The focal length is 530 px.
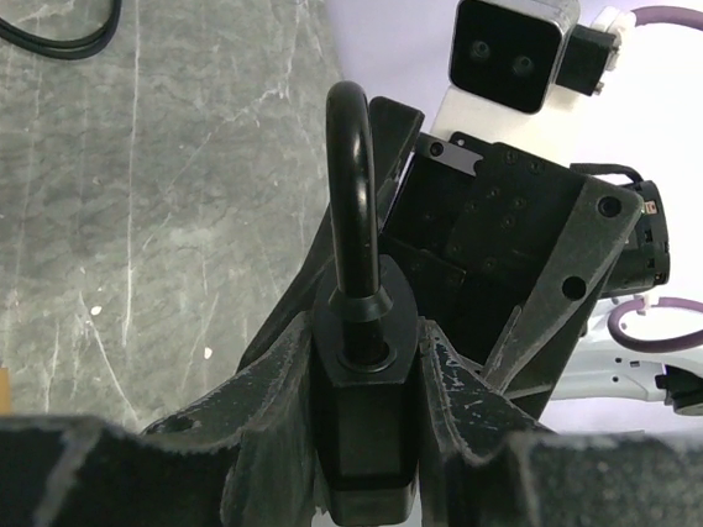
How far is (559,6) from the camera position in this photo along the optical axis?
0.612 ft

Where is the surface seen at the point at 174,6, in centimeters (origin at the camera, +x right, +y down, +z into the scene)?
(-16.5, -24.1, 51.4)

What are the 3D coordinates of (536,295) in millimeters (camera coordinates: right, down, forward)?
(61, 11, 171)

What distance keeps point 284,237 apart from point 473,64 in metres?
0.406

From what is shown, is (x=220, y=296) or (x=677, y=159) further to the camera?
(x=677, y=159)

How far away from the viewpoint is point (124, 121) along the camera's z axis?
434 millimetres

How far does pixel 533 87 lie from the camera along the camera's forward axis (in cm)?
20.2

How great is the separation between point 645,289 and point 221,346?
344 mm

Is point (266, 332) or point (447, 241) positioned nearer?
point (266, 332)

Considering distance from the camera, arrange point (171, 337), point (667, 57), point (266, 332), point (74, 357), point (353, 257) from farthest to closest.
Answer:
point (667, 57) > point (171, 337) > point (74, 357) > point (266, 332) > point (353, 257)

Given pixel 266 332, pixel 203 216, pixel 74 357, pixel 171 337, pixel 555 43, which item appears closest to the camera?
pixel 266 332

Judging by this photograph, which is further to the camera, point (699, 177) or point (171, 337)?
point (699, 177)

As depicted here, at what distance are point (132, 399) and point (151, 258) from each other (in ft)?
0.354

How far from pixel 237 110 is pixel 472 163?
1.349 feet

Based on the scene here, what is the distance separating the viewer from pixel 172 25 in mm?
504

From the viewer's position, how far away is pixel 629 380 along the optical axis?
0.464 meters

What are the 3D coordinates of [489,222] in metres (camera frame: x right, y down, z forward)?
(0.053, -0.016, 0.202)

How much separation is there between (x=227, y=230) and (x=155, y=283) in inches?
4.14

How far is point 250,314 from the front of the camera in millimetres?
517

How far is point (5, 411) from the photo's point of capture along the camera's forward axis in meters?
0.314

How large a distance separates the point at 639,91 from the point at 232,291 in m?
0.597

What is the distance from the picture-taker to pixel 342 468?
0.116m

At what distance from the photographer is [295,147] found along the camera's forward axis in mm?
650
